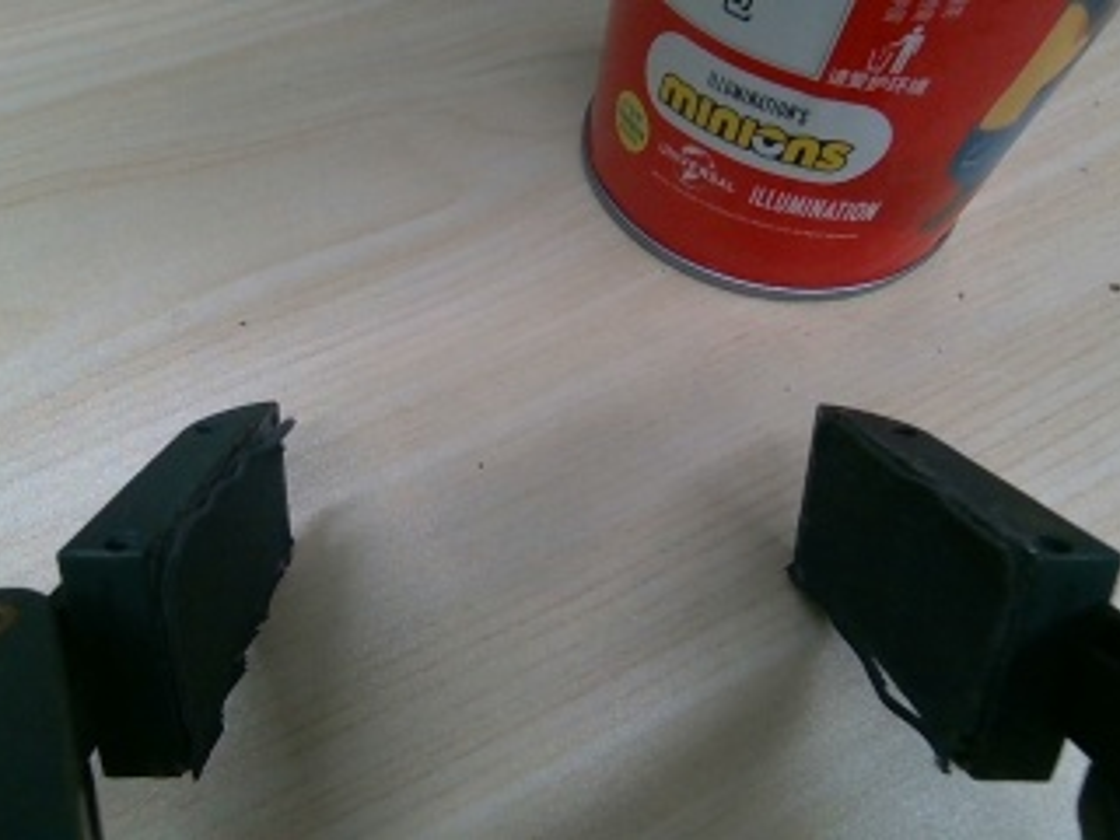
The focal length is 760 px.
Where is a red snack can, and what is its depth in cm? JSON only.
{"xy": [806, 124], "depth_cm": 9.8}
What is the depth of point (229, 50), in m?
0.157
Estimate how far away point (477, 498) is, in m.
0.108
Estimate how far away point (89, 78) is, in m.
0.153
